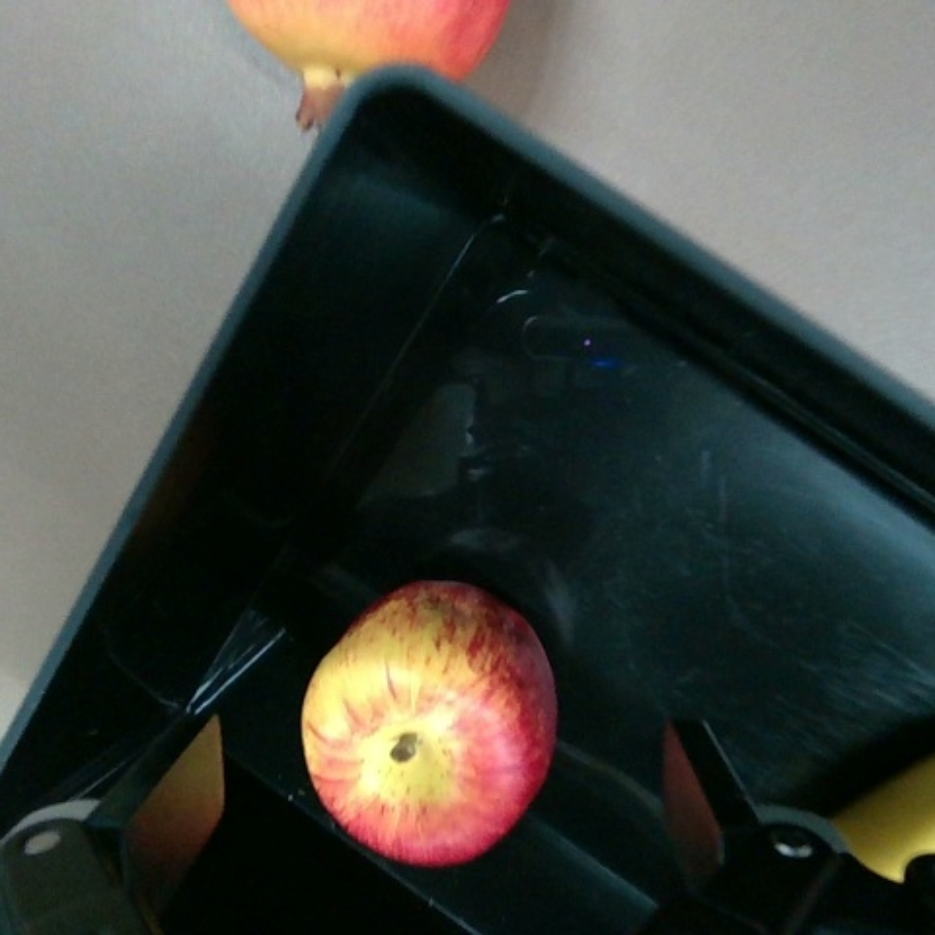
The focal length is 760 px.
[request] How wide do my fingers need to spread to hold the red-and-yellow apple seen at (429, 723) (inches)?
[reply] Around 2.6 inches across.
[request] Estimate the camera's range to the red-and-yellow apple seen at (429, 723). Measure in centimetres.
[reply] About 19.1 centimetres.
